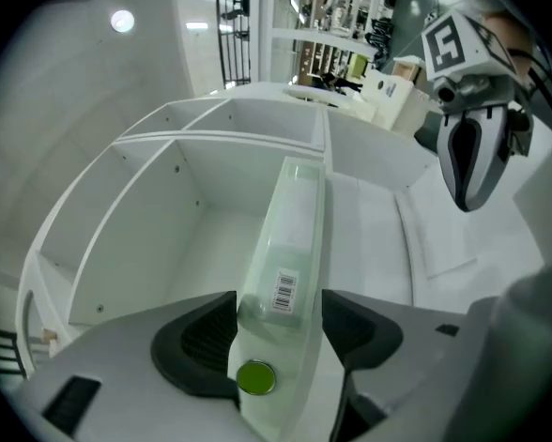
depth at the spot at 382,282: 35.1 centimetres
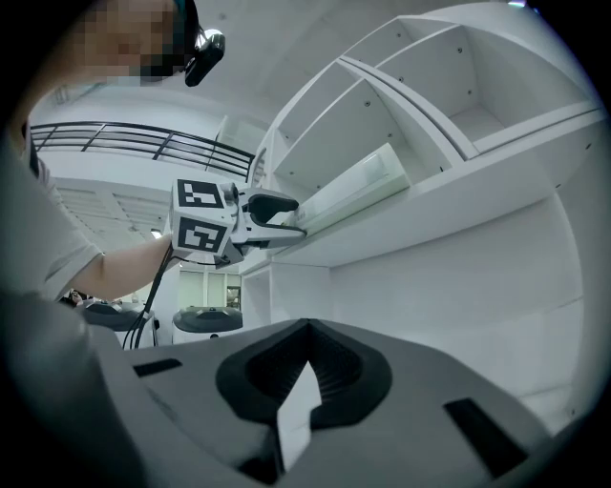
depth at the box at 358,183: 16.7 centimetres
